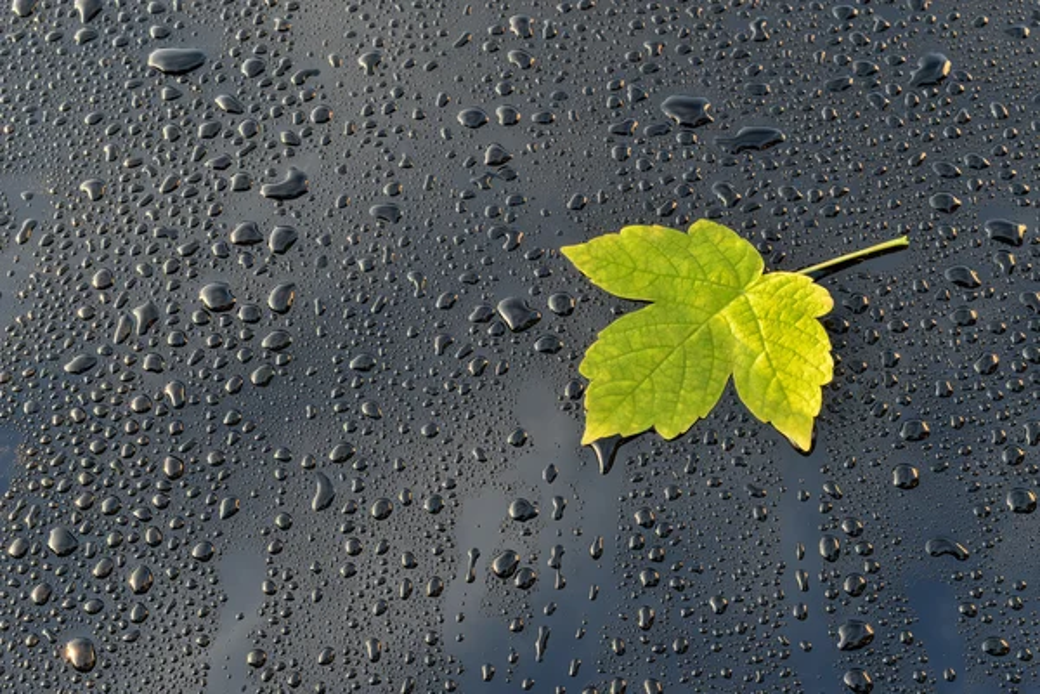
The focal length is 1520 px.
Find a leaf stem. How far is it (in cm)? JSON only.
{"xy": [858, 255], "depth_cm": 28.4}
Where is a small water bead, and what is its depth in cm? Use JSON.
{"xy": [751, 139], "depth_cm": 29.3}
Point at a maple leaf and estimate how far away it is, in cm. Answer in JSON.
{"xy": [701, 333], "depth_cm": 27.7}
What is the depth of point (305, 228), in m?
0.292
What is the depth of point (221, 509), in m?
0.274
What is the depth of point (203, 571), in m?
0.271
